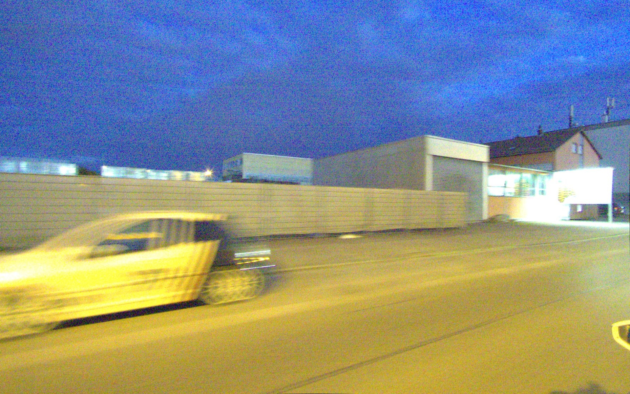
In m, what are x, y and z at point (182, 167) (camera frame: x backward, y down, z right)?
(-50.85, -4.79, -21.28)

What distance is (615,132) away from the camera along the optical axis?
4731cm

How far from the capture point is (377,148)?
25.2 metres

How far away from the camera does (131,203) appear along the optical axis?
980 centimetres

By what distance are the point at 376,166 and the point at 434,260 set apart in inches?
656

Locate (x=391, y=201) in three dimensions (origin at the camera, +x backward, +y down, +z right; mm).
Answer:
(-15460, 77, 3537)

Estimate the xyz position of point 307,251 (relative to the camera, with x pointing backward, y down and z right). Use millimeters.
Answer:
(-9843, 1531, -305)

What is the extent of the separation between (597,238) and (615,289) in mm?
13323

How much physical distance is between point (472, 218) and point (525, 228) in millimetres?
4507

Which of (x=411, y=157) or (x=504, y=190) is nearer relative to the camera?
(x=411, y=157)

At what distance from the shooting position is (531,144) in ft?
143

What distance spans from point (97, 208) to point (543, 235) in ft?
63.7

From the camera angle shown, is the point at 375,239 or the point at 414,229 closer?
the point at 375,239

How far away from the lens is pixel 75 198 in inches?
358

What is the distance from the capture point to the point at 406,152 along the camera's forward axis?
2250cm

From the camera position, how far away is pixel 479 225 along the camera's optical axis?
68.6ft

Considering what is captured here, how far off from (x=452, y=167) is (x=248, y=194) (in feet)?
52.9

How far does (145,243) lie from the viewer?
4.56m

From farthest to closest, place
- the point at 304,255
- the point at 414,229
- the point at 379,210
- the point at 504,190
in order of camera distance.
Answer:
the point at 504,190 → the point at 414,229 → the point at 379,210 → the point at 304,255

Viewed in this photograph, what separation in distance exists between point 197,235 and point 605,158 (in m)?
62.8

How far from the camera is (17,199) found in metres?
8.45

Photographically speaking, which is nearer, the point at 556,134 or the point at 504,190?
the point at 504,190

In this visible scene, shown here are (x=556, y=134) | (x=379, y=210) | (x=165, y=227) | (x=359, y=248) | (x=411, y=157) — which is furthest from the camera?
(x=556, y=134)
